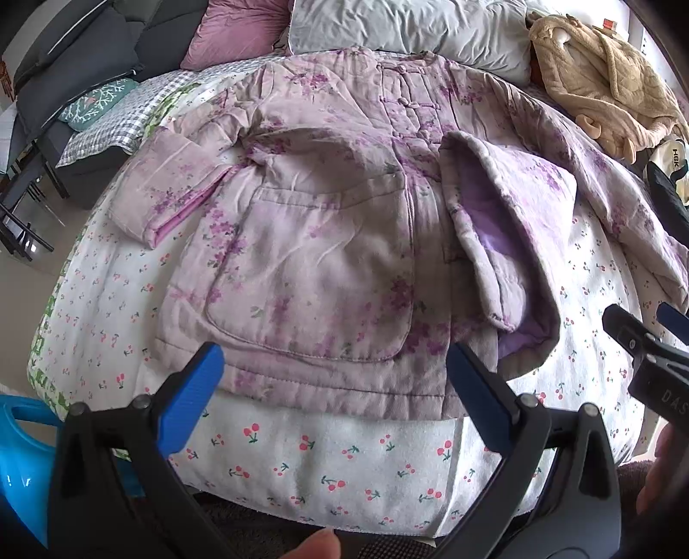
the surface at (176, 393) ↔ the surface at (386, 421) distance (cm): 15
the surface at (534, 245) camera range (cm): 16
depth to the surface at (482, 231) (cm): 18
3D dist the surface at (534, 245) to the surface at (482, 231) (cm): 5
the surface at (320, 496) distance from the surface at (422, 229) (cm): 23
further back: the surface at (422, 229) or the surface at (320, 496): surface at (422, 229)
